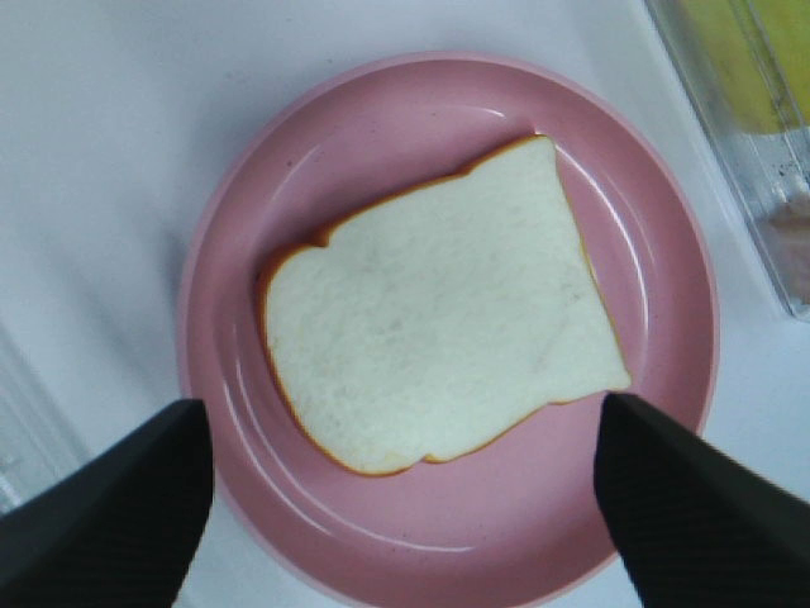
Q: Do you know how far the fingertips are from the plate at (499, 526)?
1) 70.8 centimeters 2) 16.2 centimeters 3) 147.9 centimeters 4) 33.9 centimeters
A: 2
